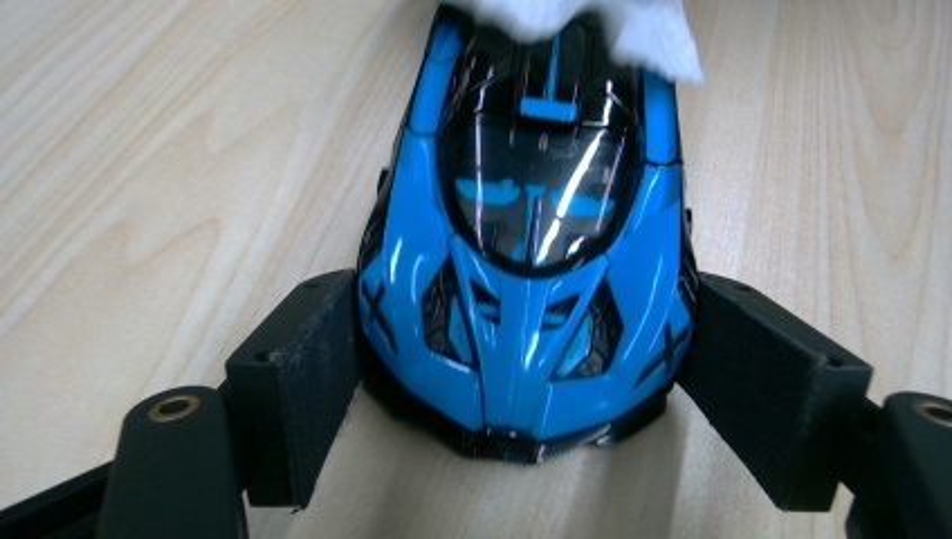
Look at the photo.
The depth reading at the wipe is 3.9 inches.
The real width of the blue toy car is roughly 2.2 inches.
